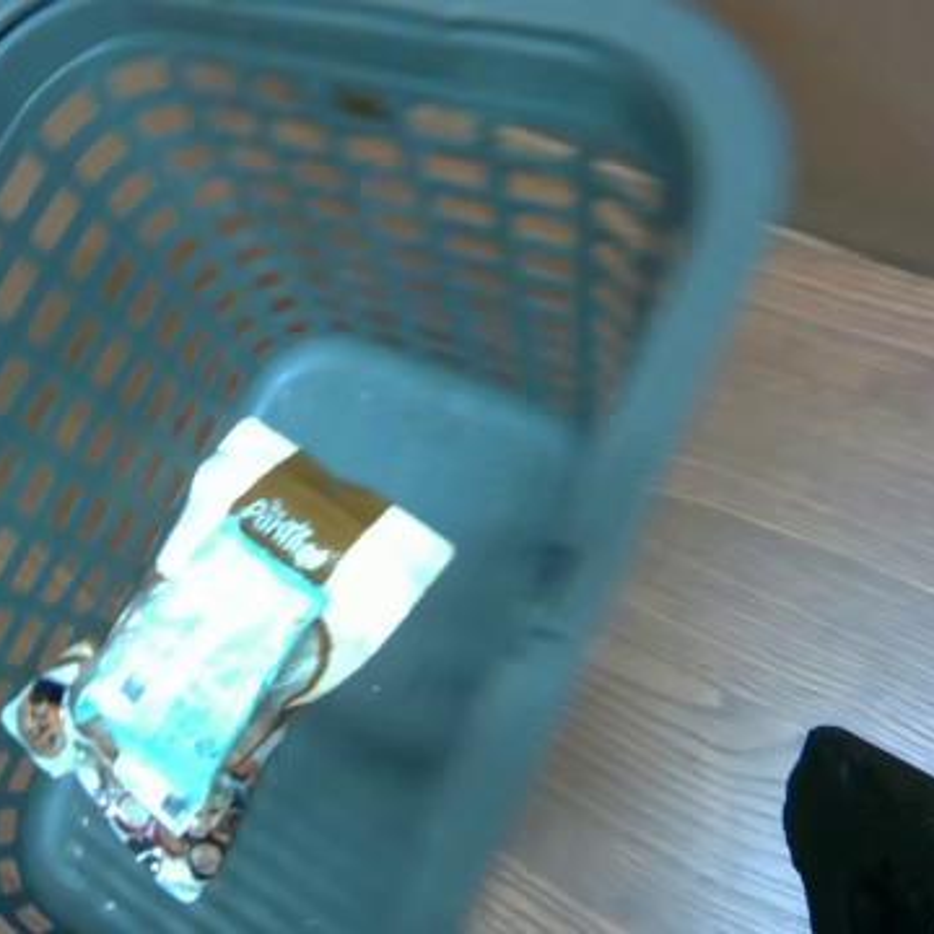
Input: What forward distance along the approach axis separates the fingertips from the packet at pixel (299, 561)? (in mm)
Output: 315 millimeters
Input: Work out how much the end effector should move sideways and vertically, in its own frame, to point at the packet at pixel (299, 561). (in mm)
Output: left 34 millimeters / down 172 millimeters
